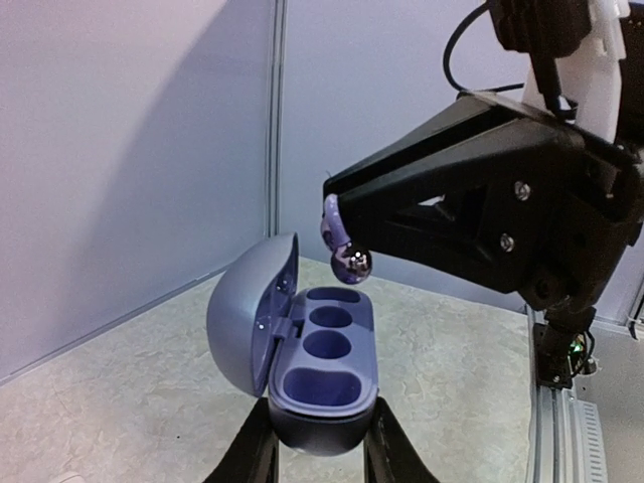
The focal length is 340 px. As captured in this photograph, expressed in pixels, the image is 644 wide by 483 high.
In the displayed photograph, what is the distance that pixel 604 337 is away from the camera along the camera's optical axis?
0.553 metres

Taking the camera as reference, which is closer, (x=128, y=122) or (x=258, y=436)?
(x=258, y=436)

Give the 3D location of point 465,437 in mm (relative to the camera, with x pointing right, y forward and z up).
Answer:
(195, 376, -267)

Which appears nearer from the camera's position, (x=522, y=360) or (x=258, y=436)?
(x=258, y=436)

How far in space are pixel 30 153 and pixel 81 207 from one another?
0.136 m

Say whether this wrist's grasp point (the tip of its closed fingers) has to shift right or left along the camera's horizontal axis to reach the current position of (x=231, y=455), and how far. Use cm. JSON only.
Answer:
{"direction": "left", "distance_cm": 2.0}

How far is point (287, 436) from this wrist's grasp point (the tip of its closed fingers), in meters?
0.023

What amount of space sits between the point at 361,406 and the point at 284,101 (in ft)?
3.073

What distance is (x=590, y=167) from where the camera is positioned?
0.092m

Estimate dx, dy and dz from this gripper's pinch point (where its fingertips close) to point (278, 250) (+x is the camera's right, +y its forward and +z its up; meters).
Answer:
(-0.012, 0.007, 0.049)

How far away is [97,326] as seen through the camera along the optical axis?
0.556 meters

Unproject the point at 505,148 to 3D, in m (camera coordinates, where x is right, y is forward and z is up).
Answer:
(0.058, 0.094, 0.028)

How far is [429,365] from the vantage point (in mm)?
523

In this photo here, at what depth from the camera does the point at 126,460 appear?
308 millimetres

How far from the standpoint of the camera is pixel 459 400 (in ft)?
1.449

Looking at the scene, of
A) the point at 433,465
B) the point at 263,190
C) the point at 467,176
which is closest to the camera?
the point at 467,176

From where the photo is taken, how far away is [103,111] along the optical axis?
49.2 centimetres

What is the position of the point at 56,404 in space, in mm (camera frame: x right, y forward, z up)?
(-383, 357, -243)

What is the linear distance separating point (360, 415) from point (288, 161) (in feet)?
3.017

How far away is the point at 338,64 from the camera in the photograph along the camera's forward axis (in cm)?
79.5

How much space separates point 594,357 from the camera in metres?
0.497

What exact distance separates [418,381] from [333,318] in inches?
17.86

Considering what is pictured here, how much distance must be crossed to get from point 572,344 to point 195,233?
0.821 meters

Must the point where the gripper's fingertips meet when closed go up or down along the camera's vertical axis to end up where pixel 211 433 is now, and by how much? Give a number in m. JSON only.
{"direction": "down", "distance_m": 0.198}

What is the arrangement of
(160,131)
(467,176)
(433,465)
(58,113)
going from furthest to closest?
(160,131) → (58,113) → (433,465) → (467,176)

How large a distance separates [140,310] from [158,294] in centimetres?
6.1
